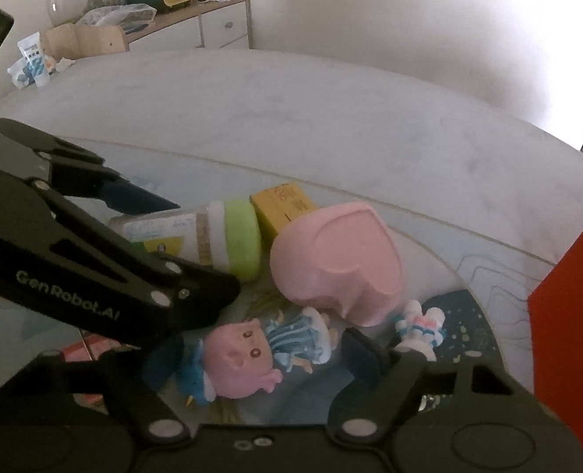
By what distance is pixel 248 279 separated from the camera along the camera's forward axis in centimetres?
15.8

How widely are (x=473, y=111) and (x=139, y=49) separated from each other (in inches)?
24.25

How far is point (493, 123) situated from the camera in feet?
1.097

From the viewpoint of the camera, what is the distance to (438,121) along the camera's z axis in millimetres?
323

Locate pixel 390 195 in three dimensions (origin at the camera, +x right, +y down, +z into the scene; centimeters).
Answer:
(7.5, -3.2, 24.4)

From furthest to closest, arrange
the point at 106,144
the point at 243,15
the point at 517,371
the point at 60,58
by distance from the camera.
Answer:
the point at 243,15 → the point at 60,58 → the point at 106,144 → the point at 517,371

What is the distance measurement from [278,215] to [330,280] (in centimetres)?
5.1

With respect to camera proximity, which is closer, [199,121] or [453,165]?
[453,165]

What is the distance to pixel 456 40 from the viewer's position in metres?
0.757

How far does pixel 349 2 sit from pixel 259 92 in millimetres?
722

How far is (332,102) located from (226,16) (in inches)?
27.99

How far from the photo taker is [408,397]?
0.221ft

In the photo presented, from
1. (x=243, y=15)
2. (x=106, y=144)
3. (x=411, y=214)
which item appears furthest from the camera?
(x=243, y=15)

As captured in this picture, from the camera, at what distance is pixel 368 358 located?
0.100 metres

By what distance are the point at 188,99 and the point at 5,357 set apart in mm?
320

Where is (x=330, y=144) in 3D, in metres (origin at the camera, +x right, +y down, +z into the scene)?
(0.035, -0.082, 0.286)

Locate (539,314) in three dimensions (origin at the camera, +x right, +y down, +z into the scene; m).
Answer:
(0.144, 0.041, 0.147)

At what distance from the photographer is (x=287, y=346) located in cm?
11.8

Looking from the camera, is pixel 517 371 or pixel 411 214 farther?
pixel 411 214

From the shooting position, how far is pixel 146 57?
0.469 meters

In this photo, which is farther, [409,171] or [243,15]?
[243,15]

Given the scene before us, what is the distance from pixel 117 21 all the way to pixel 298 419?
2.455ft

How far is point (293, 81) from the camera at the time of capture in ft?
1.216
